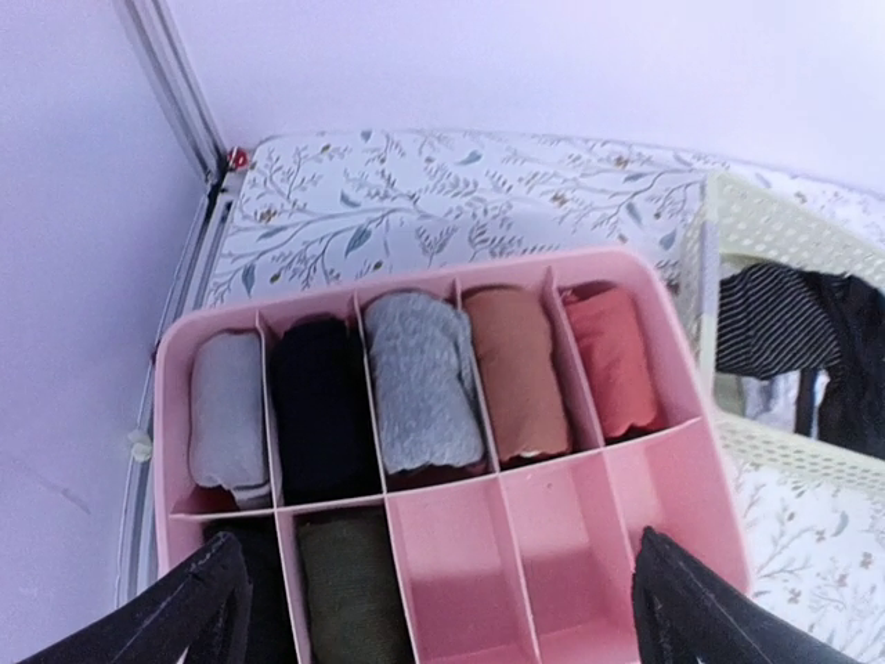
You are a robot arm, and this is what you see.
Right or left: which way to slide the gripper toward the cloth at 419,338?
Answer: Left
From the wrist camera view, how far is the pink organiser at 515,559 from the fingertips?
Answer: 157 millimeters
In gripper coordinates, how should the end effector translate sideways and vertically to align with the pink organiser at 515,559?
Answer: Right 40 millimeters and down 123 millimeters
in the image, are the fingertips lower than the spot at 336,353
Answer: Yes
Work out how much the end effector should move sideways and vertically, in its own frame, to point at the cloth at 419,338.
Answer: Left 12 millimeters and down 30 millimeters
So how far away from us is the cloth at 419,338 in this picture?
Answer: 258 millimeters
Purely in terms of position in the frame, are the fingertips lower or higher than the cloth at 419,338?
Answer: Lower
